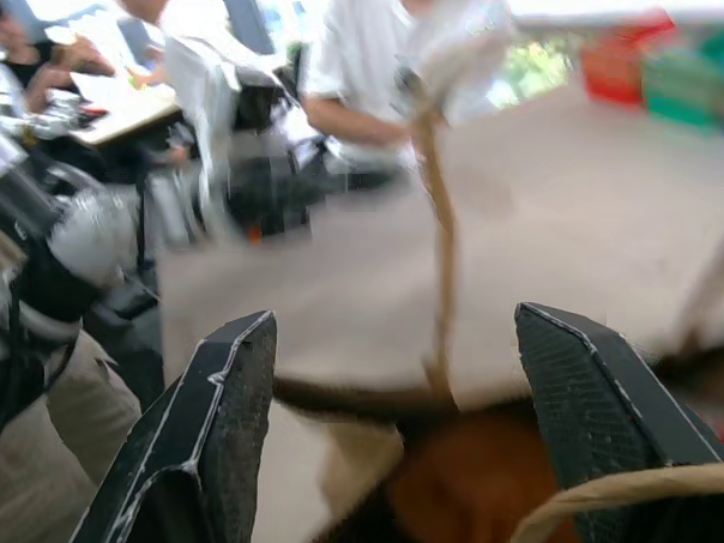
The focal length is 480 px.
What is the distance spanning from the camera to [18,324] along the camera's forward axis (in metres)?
0.338

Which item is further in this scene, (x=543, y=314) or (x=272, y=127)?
(x=272, y=127)

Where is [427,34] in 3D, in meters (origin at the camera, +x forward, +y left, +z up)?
(0.935, -0.130, 0.472)

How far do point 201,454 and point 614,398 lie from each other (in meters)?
0.057

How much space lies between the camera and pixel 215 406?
2.57 inches

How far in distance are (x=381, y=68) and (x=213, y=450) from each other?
1.003 meters

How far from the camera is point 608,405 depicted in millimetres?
68

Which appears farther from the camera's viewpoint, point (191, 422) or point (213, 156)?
point (213, 156)

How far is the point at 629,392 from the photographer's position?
0.218ft

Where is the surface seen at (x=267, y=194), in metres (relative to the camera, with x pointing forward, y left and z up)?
(0.339, 0.068, 0.055)

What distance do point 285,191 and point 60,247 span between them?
0.556 feet

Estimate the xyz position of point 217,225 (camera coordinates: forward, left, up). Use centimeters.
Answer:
(35.3, 10.9, 3.4)

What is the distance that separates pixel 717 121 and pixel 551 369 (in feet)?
1.859

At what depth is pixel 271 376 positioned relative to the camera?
0.096 meters

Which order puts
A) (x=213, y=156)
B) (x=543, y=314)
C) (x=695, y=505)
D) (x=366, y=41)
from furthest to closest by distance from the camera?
(x=366, y=41) → (x=213, y=156) → (x=543, y=314) → (x=695, y=505)

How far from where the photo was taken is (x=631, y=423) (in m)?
0.064

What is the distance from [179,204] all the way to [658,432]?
35.7 cm

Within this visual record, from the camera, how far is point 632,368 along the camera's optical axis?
71 millimetres

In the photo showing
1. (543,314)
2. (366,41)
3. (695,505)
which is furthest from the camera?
(366,41)

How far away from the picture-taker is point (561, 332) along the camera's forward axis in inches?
3.31

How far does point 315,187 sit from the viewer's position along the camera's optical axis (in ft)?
1.127

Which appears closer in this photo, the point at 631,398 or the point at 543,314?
the point at 631,398
